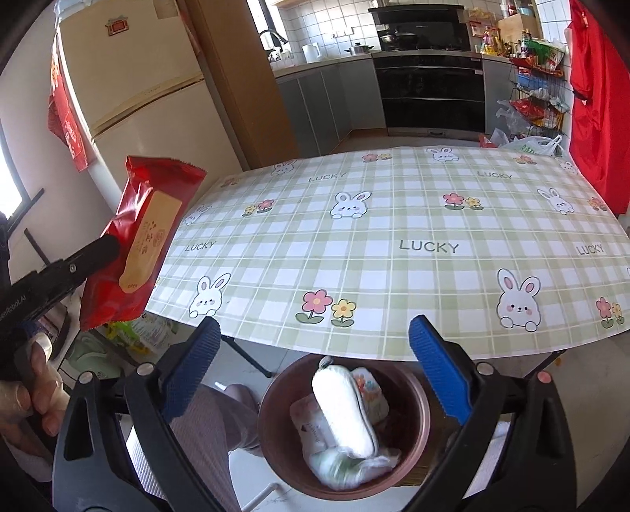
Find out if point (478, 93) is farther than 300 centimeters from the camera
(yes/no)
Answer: no
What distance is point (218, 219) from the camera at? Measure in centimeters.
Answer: Roughly 57.3 centimeters.
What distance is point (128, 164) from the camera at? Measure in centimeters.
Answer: Roughly 12.1 centimeters.
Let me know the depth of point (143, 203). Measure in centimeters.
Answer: I'd say 12.5 centimeters.
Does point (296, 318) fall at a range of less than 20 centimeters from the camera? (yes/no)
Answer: no
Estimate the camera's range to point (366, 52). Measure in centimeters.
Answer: Somewhere near 172.6 centimeters.
